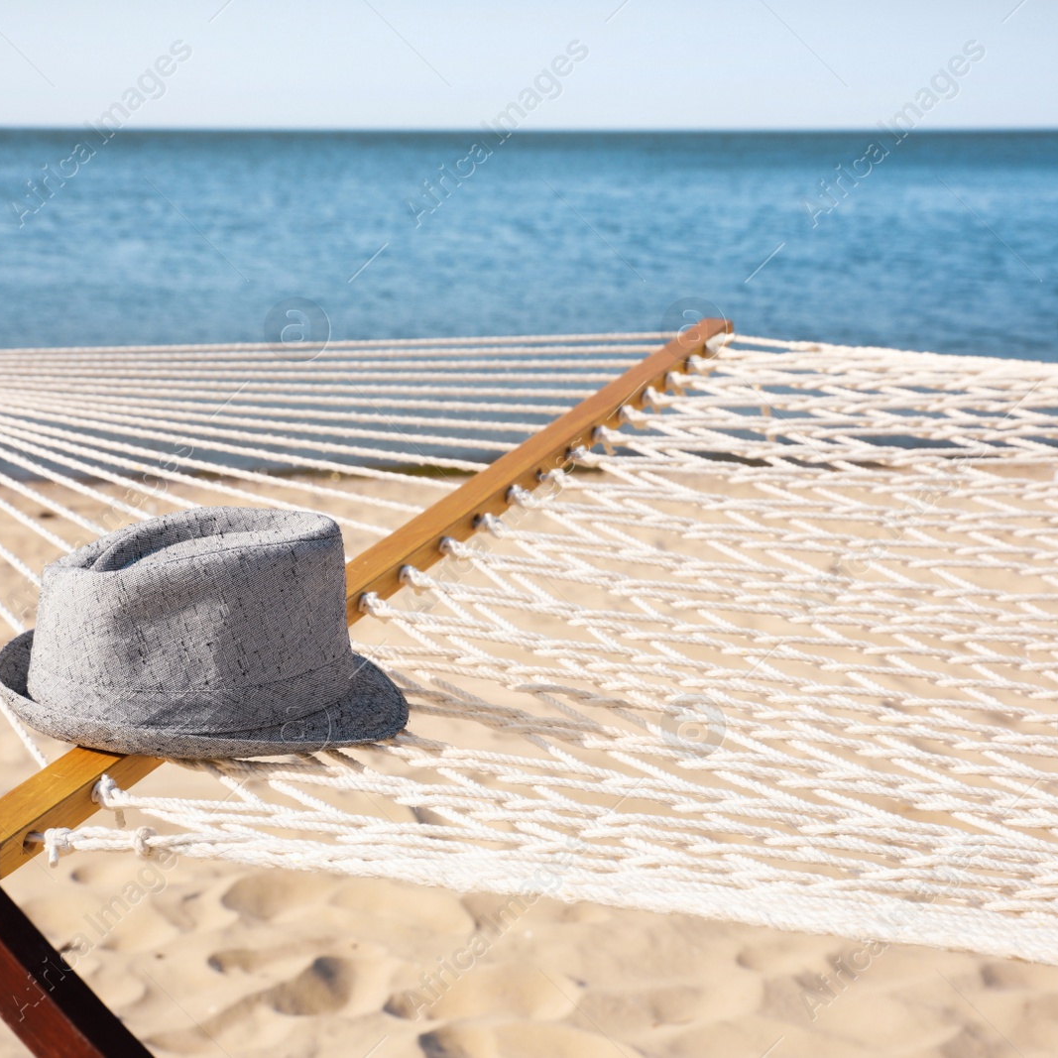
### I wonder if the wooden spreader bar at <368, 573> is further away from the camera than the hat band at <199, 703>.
yes

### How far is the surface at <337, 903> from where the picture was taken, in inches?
I'd say 58.2 in.

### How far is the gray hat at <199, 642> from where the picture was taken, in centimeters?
That's 93.0 cm.

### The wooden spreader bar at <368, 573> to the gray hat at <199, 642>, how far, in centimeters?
Approximately 32.7 cm.

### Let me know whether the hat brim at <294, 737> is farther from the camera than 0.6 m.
yes

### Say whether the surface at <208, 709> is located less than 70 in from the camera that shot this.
yes

